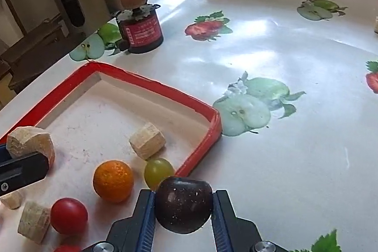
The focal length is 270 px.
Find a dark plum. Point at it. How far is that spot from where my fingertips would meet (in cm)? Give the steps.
Where the fingertips would meet: pixel (184, 202), depth ≈ 12.9 cm
Dark plum: pixel (184, 204), depth ≈ 11.7 cm
Ahead = object depth − fingertip depth = 11.7 − 12.9 = -1.2 cm
Right of the fingertips ≈ 0.0 cm
Down from the fingertips ≈ -0.2 cm
Distance = √(ahead² + right² + down²) = √((-1.2)² + 0.0² + (-0.2)²) = 1.2 cm
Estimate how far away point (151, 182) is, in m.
0.208
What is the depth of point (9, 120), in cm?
31.5
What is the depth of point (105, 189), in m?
0.204
